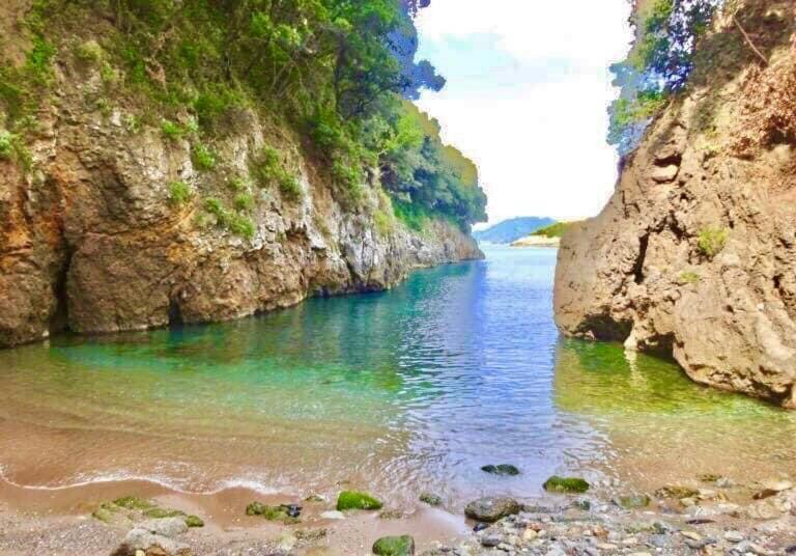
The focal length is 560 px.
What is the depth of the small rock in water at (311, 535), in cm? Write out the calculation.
Opposite edges: (294, 536), (327, 533)
Actual span ≈ 38.9 cm
Apparent span = √((327 − 294)² + (536 − 533)²) = 33 px
Depth = focal length × actual span / apparent span = 560 × 38.9 / 33 = 660.1 cm
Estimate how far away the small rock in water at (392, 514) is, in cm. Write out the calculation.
Opposite edges: (378, 515), (404, 513)
Actual span ≈ 33.2 cm
Apparent span = √((404 − 378)² + (515 − 513)²) = 26 px
Depth = focal length × actual span / apparent span = 560 × 33.2 / 26 = 715.1 cm
